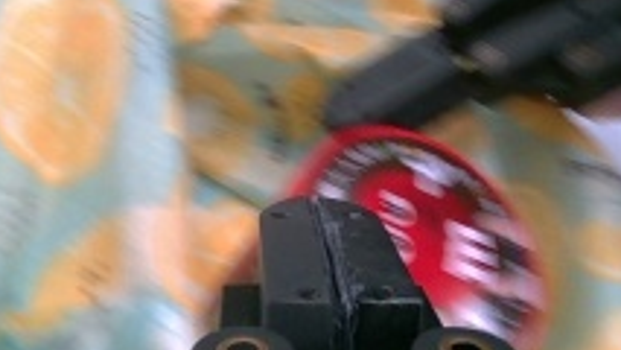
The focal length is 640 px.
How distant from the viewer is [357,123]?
0.18 metres

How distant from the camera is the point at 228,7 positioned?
195 millimetres

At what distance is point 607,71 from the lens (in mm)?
164

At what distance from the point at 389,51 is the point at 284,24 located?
0.04 meters

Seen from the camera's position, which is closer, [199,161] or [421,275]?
[421,275]

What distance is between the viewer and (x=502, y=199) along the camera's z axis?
16.2cm

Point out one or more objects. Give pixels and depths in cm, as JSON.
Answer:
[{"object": "red candy-character lid", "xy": [447, 234], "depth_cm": 14.6}]

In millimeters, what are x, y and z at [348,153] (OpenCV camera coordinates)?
(8, -5, 150)

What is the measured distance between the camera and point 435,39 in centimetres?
18.8

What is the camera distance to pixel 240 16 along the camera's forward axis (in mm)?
196

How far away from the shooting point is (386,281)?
83 mm

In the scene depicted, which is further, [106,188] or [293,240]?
[106,188]

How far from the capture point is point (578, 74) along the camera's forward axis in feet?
0.55

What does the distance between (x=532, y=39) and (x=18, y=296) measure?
0.14m

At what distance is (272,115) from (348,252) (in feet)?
0.40

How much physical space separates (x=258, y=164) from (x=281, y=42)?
4.1cm

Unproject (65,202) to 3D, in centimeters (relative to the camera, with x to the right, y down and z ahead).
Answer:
(-5.7, 0.6, 14.2)

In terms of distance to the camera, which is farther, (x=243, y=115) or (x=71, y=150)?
(x=243, y=115)
